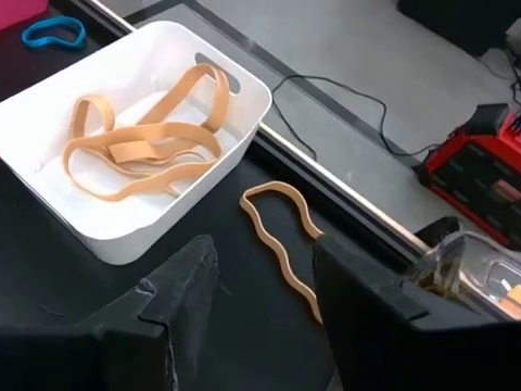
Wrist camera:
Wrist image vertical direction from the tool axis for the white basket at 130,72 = up
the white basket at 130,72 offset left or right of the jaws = left: 10.7 centimeters
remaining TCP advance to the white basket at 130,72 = 24.4 centimeters
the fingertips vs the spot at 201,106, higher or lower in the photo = lower
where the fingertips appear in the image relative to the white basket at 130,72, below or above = below
